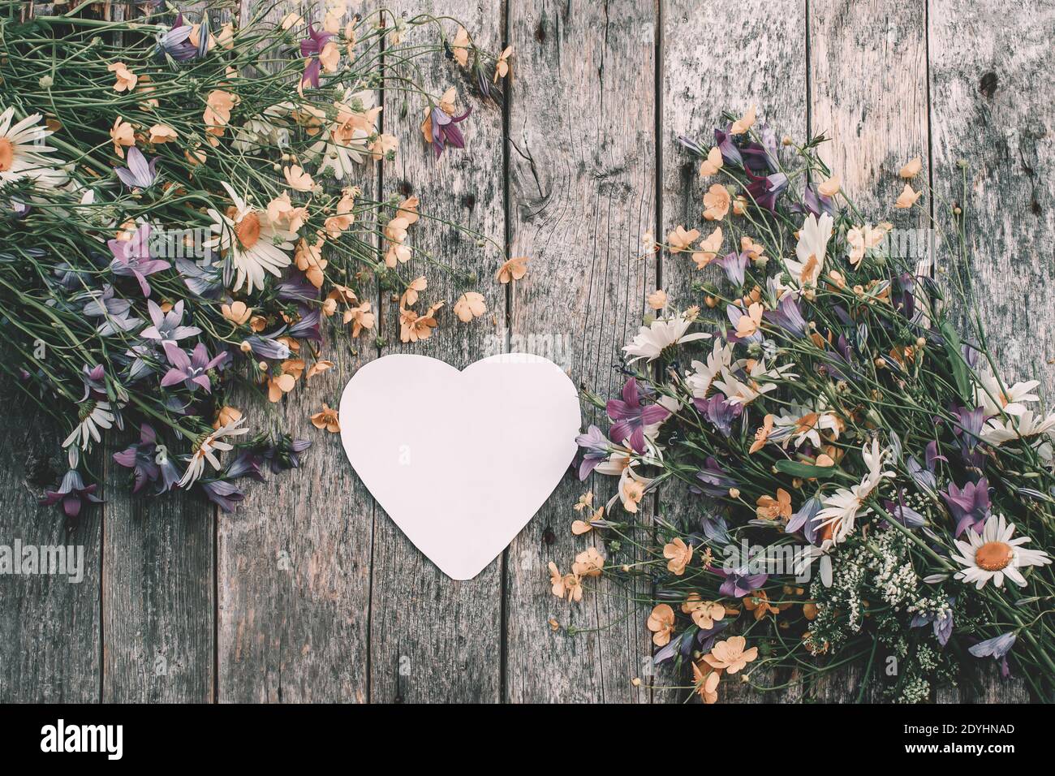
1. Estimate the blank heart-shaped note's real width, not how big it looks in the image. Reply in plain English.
I'd say 116 mm.
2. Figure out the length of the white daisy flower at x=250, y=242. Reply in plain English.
I'd say 51 mm.
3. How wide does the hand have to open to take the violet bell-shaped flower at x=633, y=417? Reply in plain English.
It's about 33 mm across.
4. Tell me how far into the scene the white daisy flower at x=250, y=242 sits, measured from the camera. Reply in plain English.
That's 452 mm.
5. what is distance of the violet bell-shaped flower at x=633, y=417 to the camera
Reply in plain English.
About 467 mm.
